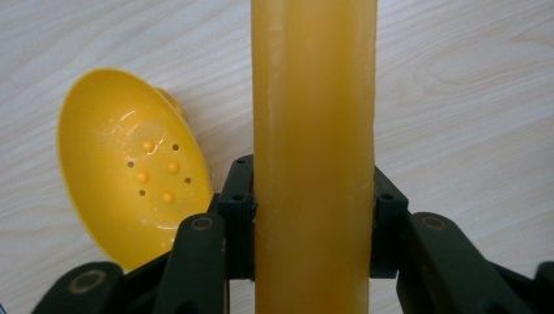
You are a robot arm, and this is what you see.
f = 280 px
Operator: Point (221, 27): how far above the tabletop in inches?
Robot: 0.0in
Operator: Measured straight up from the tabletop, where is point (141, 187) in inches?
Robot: 0.9in
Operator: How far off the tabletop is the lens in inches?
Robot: 8.3in
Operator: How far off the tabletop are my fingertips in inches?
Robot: 4.0in
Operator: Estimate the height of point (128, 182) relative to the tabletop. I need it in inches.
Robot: 0.9in
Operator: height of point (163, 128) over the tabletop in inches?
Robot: 1.0in
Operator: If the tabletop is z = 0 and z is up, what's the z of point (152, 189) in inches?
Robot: 0.9in
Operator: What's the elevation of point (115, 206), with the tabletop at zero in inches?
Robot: 1.3in
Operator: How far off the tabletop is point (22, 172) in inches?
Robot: 0.0in
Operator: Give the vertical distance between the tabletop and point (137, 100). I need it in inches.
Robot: 1.4in
